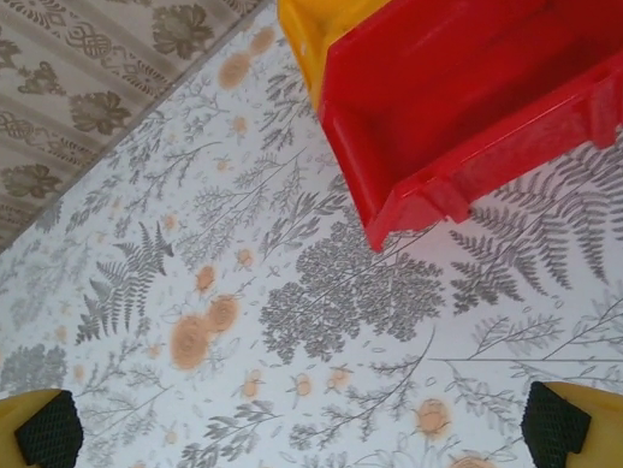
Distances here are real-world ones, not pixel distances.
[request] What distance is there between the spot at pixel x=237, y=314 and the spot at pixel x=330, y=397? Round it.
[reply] 4 inches
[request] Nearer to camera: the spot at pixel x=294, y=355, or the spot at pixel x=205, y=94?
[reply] the spot at pixel x=294, y=355
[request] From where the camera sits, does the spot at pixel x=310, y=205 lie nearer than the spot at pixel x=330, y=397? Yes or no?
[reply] no
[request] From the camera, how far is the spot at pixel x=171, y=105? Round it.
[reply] 20 inches
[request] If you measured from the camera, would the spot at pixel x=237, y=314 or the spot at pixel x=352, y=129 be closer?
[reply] the spot at pixel x=352, y=129
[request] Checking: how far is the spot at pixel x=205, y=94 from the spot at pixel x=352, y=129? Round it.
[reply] 9 inches
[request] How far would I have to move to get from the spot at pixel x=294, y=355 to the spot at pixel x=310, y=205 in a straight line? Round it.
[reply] 5 inches
